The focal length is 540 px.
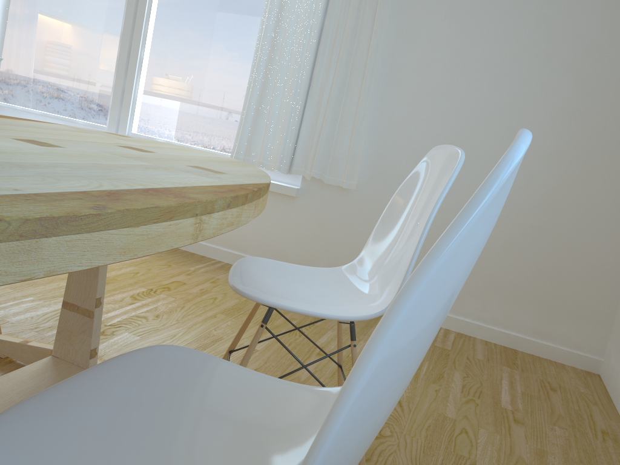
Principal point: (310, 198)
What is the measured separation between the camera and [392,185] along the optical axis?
2.90 metres

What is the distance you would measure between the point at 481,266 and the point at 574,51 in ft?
3.75

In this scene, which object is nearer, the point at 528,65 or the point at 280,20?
the point at 528,65

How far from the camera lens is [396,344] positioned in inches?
16.2

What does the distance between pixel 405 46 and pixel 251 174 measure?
1.76 metres

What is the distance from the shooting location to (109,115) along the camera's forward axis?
3.59 metres

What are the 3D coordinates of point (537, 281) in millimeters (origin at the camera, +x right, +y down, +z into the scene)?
(1139, 415, 2676)

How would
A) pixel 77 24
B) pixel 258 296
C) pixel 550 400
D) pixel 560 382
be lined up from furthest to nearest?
pixel 77 24, pixel 560 382, pixel 550 400, pixel 258 296

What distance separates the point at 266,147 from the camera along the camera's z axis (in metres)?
2.99

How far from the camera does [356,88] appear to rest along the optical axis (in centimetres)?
287

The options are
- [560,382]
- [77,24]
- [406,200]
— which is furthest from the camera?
[77,24]

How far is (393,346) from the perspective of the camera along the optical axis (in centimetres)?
41

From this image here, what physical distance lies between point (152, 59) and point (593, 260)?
9.23 ft

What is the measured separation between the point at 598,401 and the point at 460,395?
0.69 m

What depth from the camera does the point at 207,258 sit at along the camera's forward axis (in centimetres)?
326

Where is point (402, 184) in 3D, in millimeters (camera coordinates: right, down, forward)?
(266, -41, 1535)

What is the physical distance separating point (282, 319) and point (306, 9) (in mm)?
1640

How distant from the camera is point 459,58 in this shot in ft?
9.03

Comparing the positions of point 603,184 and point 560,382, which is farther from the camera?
point 603,184

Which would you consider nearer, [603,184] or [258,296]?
[258,296]

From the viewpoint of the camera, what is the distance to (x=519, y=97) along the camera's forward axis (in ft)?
8.74

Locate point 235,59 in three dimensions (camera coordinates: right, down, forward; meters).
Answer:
(-0.45, -0.85, 3.27)

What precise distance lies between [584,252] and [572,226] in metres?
0.13
